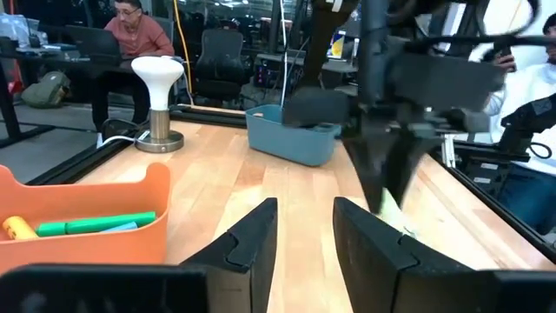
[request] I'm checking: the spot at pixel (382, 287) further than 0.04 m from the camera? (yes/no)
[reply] yes
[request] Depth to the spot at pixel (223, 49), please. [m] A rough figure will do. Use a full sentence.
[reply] From the viewpoint of this photo, the spot at pixel (223, 49) is 3.2 m away.
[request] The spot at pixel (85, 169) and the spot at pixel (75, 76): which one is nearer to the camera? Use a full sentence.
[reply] Of the spot at pixel (75, 76) and the spot at pixel (85, 169), the one nearer the lens is the spot at pixel (85, 169).
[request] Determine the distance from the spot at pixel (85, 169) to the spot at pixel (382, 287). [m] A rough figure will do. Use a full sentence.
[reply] The distance of the spot at pixel (85, 169) from the spot at pixel (382, 287) is about 0.5 m.
